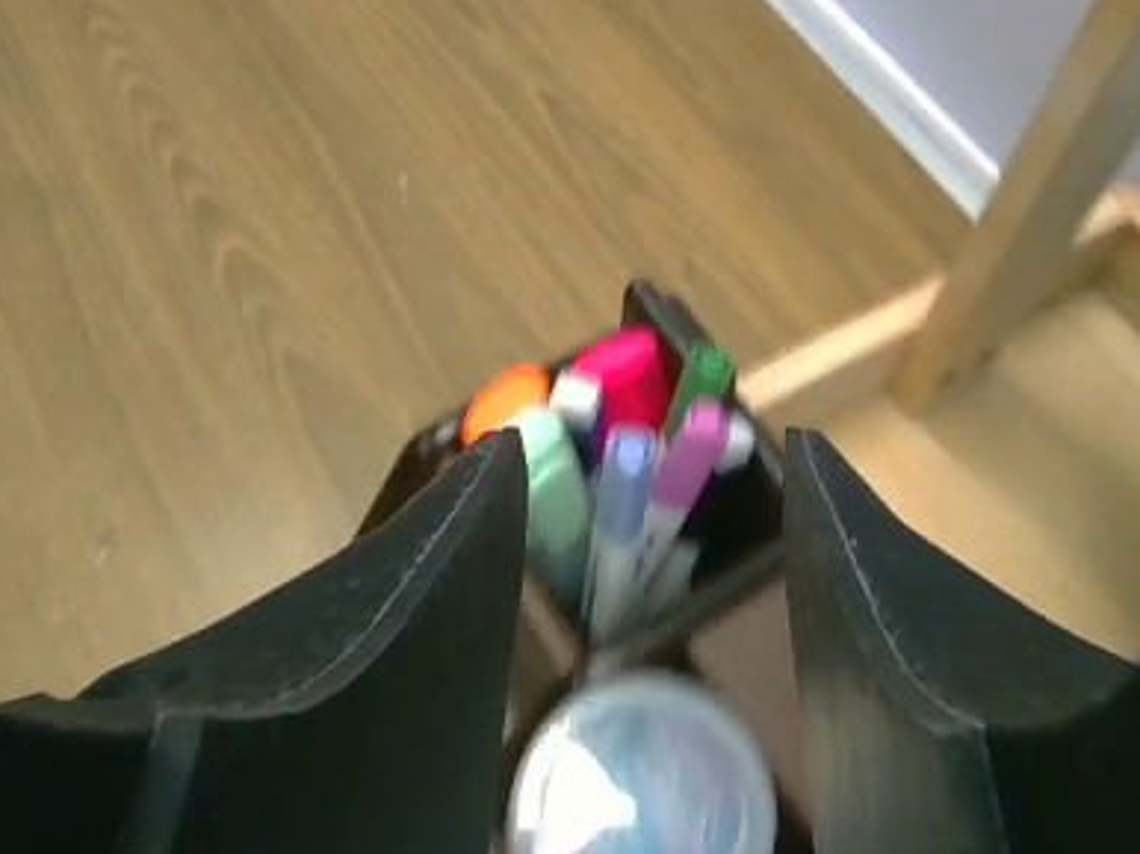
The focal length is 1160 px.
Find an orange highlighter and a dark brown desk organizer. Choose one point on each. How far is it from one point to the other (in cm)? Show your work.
Orange highlighter: at (518, 388), depth ≈ 29.8 cm
Dark brown desk organizer: at (722, 636), depth ≈ 29.0 cm
Gap across the image ≈ 8.1 cm
Depth gap = 29.8 - 29.0 = 0.8 cm
Total distance = √(gap across the image² + depth gap²) = √(8.1² + 0.8²) = 8.1 cm
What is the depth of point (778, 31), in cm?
62.3
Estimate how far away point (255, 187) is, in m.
0.516
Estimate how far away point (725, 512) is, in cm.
31.3
